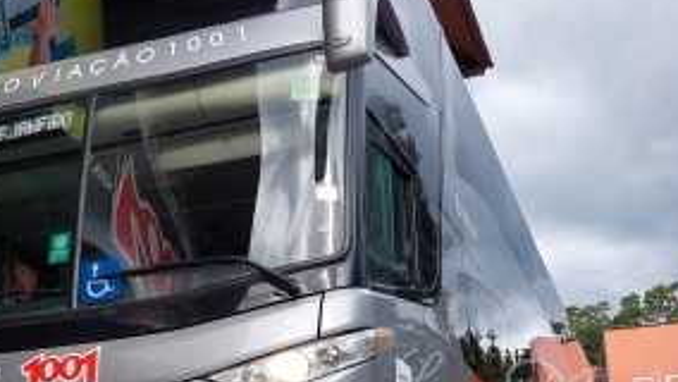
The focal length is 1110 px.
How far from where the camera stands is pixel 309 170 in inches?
197

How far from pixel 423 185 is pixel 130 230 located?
5.32ft

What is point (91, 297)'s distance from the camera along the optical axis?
4892 mm

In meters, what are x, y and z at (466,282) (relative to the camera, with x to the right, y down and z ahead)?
(0.74, 0.54, 6.55)

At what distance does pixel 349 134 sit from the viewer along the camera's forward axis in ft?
16.7

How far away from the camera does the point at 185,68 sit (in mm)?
5393

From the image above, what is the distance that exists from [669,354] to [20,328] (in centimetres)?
5102

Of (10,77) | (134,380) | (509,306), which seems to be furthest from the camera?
(509,306)

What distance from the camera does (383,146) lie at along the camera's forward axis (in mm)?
5366

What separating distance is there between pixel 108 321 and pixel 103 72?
138cm

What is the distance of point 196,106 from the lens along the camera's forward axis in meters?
5.28

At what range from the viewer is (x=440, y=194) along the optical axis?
6.16 metres

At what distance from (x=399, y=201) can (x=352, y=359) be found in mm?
1088

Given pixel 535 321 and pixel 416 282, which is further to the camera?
pixel 535 321

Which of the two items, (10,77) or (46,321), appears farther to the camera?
(10,77)

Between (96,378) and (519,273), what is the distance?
4849mm

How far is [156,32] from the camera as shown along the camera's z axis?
567 centimetres

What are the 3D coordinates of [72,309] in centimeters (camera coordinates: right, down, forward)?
(-119, 53, 487)

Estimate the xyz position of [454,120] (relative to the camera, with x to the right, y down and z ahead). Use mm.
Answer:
(712, -433, 7034)

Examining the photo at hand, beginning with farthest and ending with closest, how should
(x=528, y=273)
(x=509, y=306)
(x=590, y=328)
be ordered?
1. (x=590, y=328)
2. (x=528, y=273)
3. (x=509, y=306)

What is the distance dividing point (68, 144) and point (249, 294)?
1.33m

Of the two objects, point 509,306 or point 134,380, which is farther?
point 509,306

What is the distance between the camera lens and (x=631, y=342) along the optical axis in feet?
175
